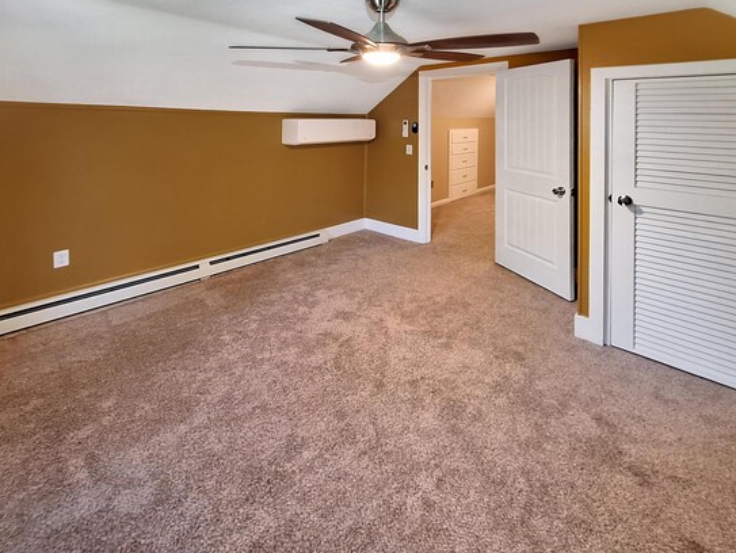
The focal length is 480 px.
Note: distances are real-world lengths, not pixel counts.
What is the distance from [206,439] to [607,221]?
2.56 metres

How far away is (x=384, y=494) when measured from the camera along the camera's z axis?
1870 mm

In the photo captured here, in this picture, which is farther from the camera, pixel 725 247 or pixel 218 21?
pixel 218 21

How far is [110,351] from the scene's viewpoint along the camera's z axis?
3.14m

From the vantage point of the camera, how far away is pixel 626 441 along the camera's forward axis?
6.96ft

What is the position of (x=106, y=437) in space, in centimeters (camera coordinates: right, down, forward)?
(-120, 74, 229)

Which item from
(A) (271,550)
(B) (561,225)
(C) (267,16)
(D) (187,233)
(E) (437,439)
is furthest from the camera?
(D) (187,233)

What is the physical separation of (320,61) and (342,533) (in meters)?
3.73

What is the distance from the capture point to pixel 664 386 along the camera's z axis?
254cm

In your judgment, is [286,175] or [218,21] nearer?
[218,21]

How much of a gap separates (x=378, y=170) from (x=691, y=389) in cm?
424

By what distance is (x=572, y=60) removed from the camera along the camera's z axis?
3.48 m

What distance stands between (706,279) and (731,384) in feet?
1.89

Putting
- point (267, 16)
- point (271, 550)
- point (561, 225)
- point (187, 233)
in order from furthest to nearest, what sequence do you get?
point (187, 233) → point (561, 225) → point (267, 16) → point (271, 550)

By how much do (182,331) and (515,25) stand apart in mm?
3058

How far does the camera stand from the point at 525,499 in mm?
1808

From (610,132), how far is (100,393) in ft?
10.7

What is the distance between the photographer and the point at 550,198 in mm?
3819

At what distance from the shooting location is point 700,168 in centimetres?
246

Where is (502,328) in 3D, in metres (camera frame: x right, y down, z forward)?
(0.95, 0.37, 3.34)

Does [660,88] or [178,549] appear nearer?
[178,549]

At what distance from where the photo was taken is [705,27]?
7.69 feet

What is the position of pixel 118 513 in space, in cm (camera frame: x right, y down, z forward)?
(-91, 87, 183)
